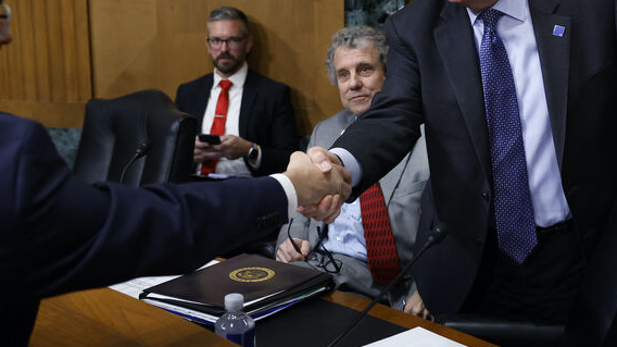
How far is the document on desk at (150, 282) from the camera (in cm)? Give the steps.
Edge pixels: (114, 290), (220, 261)
Physical size ≈ 26.1 cm
Apparent size = √((220 - 114)² + (290 - 261)²) = 110 px
Focal length ≈ 700 px
Distance = focal length · physical size / apparent size = 700 · 26.1 / 110 = 166.1 cm
